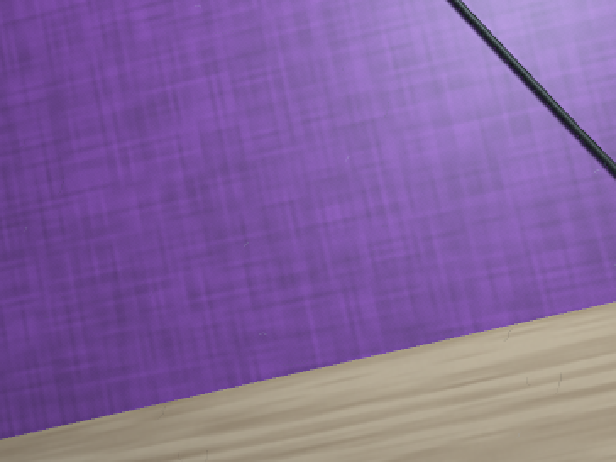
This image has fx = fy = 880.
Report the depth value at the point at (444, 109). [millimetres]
414 mm.
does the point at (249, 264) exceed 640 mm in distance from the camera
No.
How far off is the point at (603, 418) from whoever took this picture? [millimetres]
400 mm.
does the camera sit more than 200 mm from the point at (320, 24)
Yes.
